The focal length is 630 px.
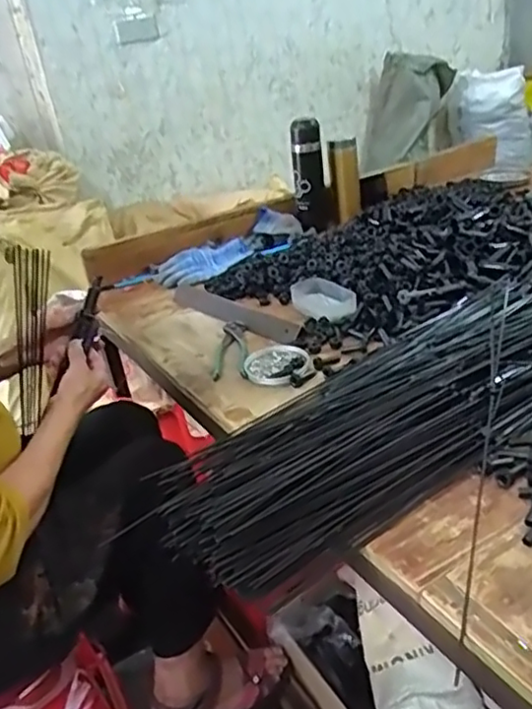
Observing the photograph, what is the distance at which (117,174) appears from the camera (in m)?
2.539

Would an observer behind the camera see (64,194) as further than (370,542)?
Yes

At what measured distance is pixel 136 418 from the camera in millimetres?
964

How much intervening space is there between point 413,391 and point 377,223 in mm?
605

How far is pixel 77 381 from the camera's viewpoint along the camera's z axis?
849mm

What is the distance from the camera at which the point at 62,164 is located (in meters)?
2.130

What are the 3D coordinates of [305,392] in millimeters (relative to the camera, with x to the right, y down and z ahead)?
(51, 48, 798)

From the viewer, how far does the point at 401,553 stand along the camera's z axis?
561 millimetres

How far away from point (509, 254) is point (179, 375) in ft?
1.871

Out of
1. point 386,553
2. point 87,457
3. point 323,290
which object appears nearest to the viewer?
point 386,553

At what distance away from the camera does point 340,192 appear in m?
1.326

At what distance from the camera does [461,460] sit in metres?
0.632

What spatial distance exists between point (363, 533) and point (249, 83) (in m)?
2.458

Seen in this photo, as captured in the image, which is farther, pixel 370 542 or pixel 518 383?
pixel 518 383

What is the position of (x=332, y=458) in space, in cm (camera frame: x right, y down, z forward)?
(6.7, 10.5, 63.0)

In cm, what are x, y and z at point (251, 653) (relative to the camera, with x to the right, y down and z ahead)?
(-2.4, 50.3, 105.2)

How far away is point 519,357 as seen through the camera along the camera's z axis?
708mm

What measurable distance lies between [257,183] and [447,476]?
2204 mm

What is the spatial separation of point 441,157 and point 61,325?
1.034 m

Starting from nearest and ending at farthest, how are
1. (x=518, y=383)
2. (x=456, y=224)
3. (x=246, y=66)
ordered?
(x=518, y=383) < (x=456, y=224) < (x=246, y=66)

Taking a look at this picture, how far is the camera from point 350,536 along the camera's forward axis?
0.581 meters

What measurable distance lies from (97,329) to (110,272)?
1.162 feet

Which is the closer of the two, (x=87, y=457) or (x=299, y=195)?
(x=87, y=457)
